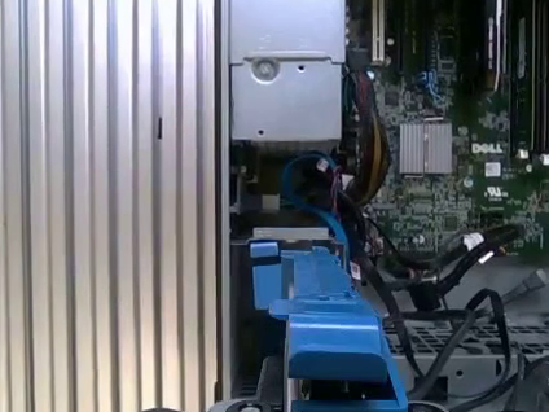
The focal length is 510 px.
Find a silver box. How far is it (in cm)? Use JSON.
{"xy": [285, 29], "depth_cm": 28.7}
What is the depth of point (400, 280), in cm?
43.3
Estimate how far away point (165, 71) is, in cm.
45.4
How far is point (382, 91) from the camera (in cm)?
43.0
